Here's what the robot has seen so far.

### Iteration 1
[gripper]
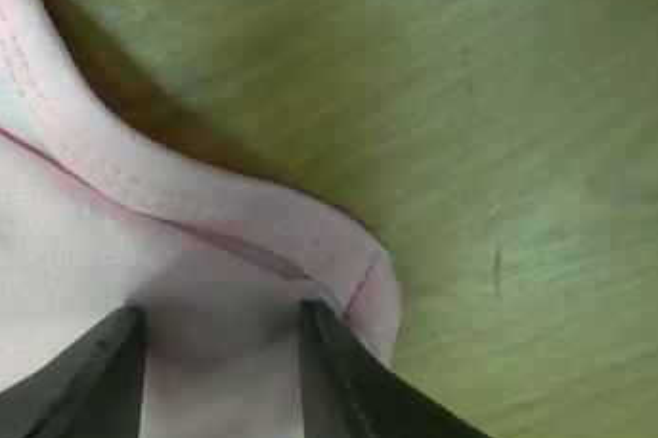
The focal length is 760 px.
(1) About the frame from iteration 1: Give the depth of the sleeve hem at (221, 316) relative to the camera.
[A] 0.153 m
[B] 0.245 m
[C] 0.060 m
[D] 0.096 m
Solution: A

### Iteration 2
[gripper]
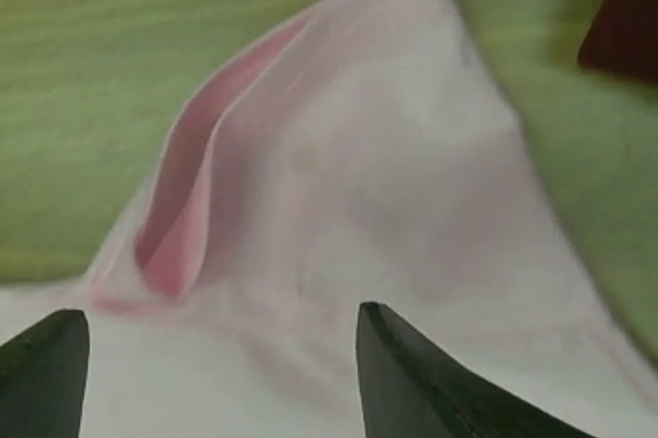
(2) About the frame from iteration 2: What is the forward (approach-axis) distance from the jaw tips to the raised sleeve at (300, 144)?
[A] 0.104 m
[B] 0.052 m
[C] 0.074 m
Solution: A
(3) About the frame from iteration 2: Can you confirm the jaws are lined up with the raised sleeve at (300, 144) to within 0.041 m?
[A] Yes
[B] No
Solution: B
